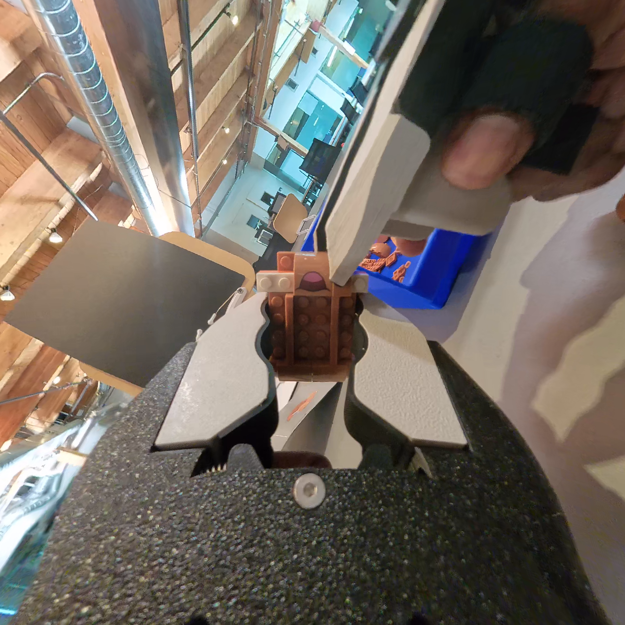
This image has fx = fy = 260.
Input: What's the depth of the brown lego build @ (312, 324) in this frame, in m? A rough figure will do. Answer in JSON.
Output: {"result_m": 0.12}
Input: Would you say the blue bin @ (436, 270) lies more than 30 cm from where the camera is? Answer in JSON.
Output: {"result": false}
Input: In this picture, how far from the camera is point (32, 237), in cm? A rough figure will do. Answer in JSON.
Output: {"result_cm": 273}
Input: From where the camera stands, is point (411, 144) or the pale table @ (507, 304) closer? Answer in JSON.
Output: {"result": "point (411, 144)"}
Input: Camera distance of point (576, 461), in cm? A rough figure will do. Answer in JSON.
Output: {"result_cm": 11}
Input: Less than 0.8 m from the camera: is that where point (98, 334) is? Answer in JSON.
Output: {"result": true}
